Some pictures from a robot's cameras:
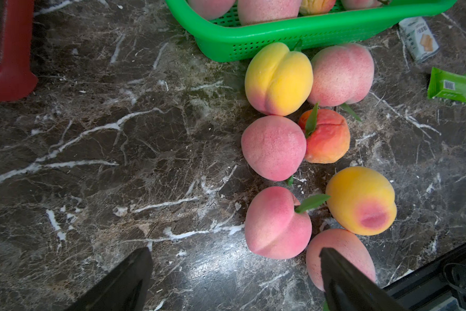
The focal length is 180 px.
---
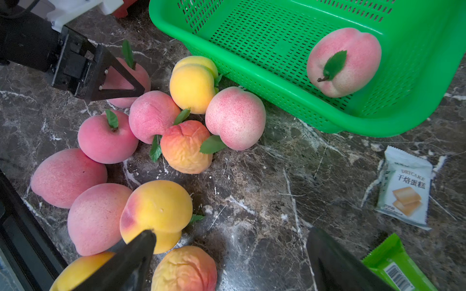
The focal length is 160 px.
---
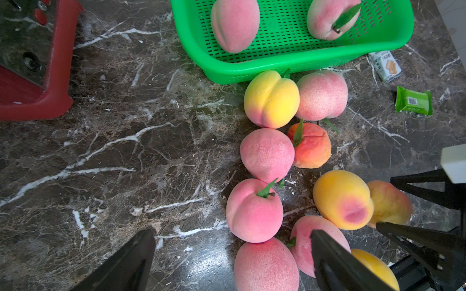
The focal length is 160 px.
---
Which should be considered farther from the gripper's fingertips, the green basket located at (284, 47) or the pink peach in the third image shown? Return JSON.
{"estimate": "green basket"}
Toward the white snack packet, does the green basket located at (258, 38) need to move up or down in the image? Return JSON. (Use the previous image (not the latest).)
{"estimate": "down"}
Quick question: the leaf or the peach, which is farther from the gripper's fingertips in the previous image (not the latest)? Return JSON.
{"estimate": "peach"}
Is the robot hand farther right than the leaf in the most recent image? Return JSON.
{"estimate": false}
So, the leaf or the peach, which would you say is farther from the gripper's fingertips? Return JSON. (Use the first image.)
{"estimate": "leaf"}
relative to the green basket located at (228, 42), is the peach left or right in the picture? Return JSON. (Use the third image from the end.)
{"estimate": "right"}
